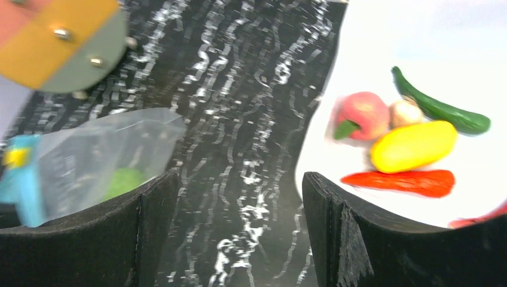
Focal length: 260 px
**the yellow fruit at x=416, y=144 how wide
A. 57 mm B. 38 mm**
A

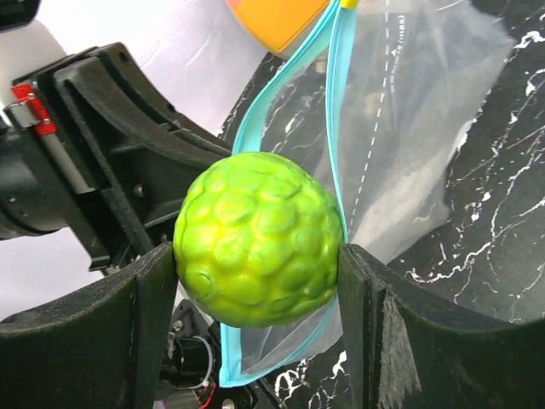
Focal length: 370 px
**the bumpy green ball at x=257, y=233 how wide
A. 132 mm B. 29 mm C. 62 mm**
C

